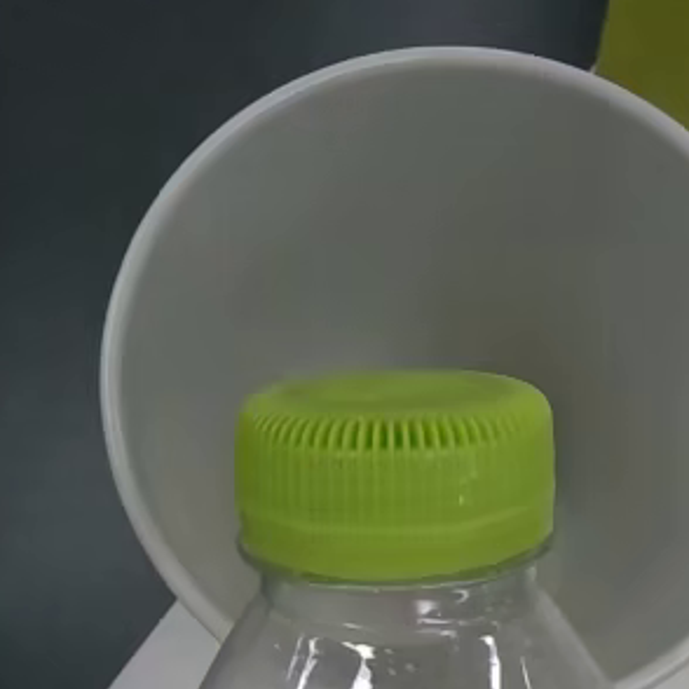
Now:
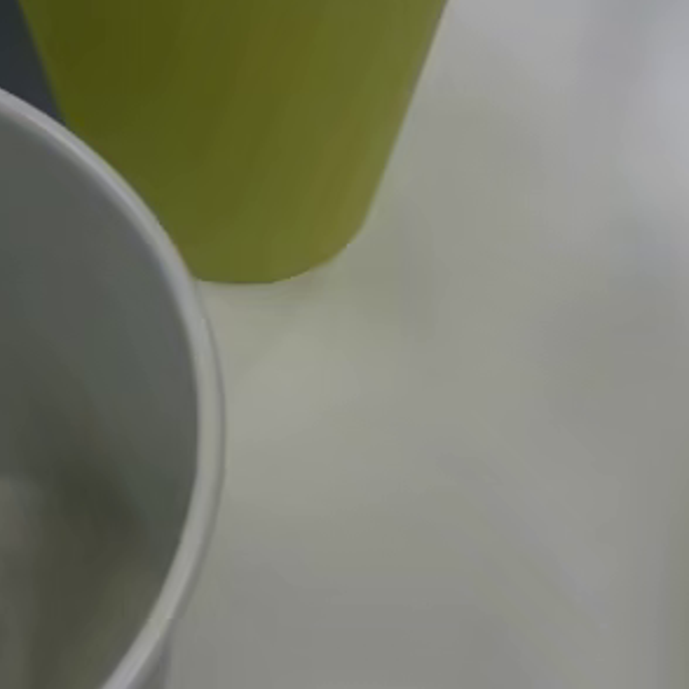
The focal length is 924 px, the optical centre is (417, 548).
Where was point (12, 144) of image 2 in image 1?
[685, 181]
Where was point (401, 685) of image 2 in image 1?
out of view
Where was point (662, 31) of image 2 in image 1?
out of view
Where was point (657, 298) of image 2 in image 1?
out of view
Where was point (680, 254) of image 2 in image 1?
out of view
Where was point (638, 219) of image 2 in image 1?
out of view
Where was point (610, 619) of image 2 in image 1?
out of view
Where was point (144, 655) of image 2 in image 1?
out of view
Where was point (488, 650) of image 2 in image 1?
out of view
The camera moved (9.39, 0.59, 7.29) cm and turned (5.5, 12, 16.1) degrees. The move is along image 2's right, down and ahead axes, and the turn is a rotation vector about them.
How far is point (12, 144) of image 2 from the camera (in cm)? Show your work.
In image 1: (685, 181)
Lens distortion: small
Corrected for the turn = (685, 181) rotated by (-5.5, -12, -16.1) degrees = (389, 258)
Shift in x = 389 − 12 = 377 px
Pixels from centre = 389 − 417 = -28 px
Depth = (focal length × move right − pixels from centre × move ahead) / shift = (924 × 9.39 − (-28) × 7.29) / 377 = (8676.36 − (-204.12)) / 377 = 8880.48 / 377 = 23.6 cm
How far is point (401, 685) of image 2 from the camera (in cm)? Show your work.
In image 1: out of view, so can't triangulate
Depth by eye ≈ 43.4 cm
